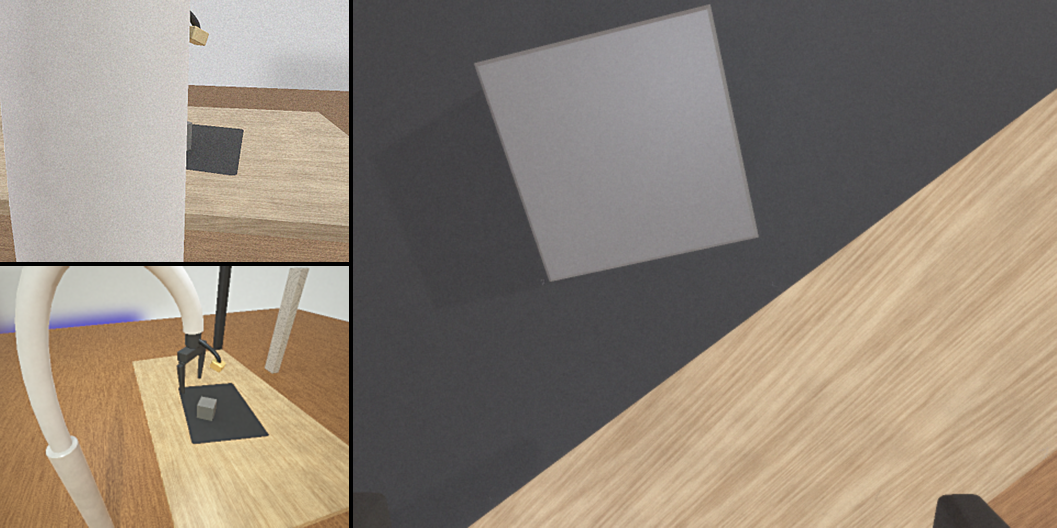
1. depth from camera for the block near (623, 143)
Use cm.
15
2. Find the depth of pixel (603, 178). Use cm.
15
3. need distance pixel (845, 482) to the block near (623, 143)
Use cm.
18
